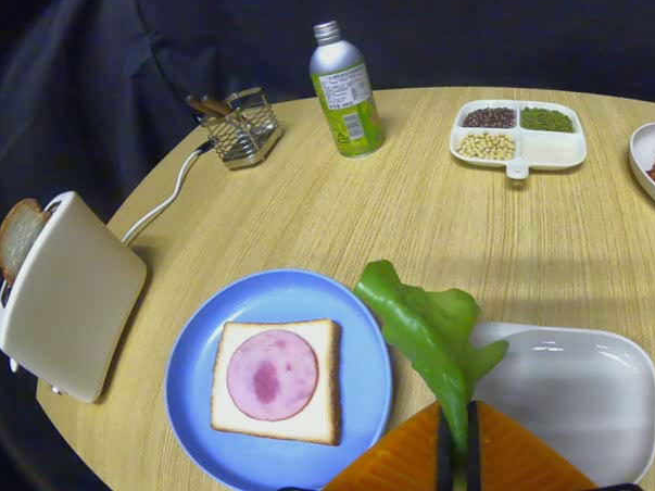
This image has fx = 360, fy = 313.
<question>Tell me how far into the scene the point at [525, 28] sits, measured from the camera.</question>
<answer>41.4 centimeters.</answer>
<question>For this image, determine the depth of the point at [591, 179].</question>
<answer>28.7 centimeters.</answer>
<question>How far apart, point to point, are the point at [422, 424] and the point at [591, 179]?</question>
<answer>33.2 centimeters.</answer>
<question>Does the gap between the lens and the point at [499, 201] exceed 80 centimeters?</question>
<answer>No.</answer>
